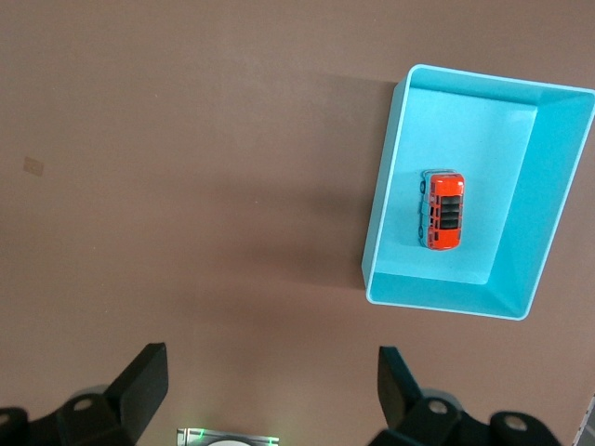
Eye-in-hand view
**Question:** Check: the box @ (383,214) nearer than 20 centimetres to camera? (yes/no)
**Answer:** No.

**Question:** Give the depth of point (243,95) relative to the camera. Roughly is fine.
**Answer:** It's about 53 centimetres away.

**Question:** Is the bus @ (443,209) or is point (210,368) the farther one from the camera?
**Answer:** My answer is point (210,368).

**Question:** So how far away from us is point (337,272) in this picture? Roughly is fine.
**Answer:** Close to 60 centimetres.

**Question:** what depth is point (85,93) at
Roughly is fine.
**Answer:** The depth is 53 centimetres.

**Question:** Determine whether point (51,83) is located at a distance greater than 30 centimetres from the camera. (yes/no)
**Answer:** Yes.

